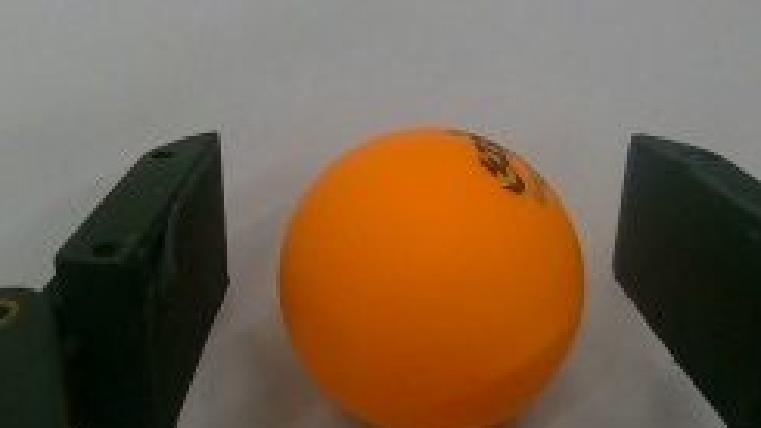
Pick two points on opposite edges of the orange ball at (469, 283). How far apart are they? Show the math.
Actual size ~ 3.8 cm
Opposite edges: (281, 283), (582, 283)
Size in the image = 582 - 281 = 301 px
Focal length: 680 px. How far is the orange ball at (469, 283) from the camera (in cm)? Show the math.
Depth = focal length * actual size / size in the image = 680 * 3.8 / 301 = 8.6 cm
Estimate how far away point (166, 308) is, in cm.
7.2
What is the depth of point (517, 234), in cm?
8.0
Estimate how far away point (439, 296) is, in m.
0.079
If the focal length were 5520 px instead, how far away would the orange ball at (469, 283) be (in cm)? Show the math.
Depth = focal length * actual size / size in the image = 5520 * 3.8 / 301 = 69.7 cm
